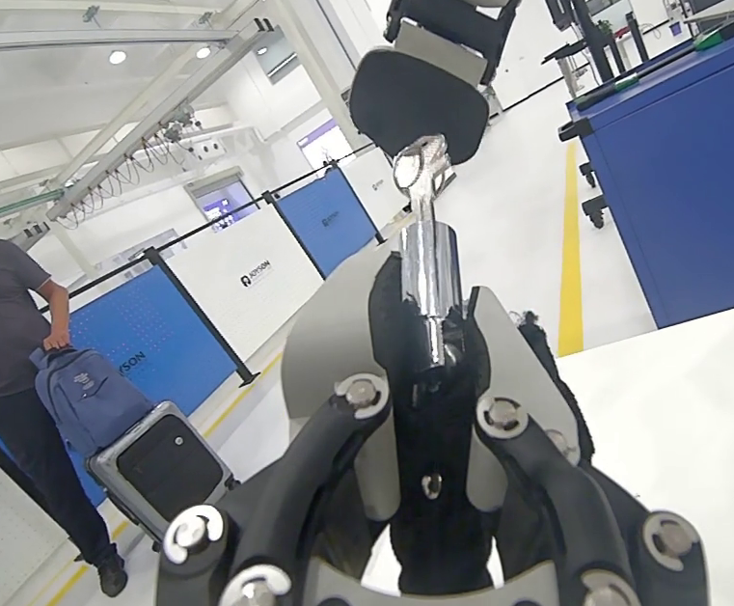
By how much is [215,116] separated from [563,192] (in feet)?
17.171

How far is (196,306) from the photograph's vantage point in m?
3.524

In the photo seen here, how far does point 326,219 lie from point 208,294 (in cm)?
179.6

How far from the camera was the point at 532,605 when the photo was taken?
0.059 meters

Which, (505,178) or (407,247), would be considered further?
(505,178)

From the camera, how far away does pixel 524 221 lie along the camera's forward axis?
329.7 centimetres

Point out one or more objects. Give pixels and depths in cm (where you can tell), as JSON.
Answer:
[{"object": "key", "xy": [421, 163]}, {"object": "lock", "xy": [429, 261], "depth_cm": 13.1}]

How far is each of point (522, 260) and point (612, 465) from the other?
2.431 meters

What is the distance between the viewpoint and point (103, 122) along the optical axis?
248.77 inches

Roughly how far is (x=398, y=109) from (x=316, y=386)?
0.456 ft

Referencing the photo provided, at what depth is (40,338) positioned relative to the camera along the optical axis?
1.954 metres

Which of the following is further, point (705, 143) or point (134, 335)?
point (134, 335)

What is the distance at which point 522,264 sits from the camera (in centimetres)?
263.3

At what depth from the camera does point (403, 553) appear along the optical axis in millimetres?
111

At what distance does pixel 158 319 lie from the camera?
3.283m

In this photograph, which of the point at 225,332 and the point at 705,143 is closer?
the point at 705,143

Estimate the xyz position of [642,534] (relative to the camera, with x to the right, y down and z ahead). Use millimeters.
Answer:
(44, 38, 68)

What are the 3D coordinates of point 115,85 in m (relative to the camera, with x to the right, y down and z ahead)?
(-3.131, -2.710, 6.032)
